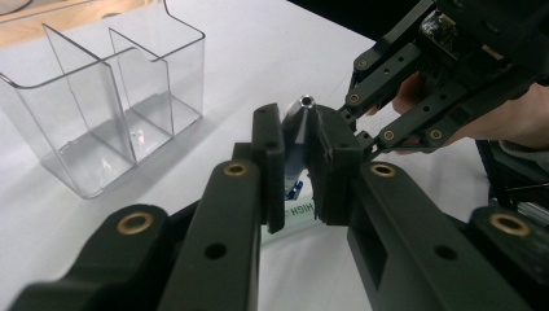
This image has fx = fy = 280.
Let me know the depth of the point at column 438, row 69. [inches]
about 6.3 in
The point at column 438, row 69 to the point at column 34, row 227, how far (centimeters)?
about 27.2 cm
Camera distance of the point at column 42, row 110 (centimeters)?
about 14.1 cm
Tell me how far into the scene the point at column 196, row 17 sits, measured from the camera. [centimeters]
about 40.7 cm
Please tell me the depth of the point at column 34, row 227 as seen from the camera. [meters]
about 0.185 m
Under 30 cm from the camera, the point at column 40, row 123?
yes
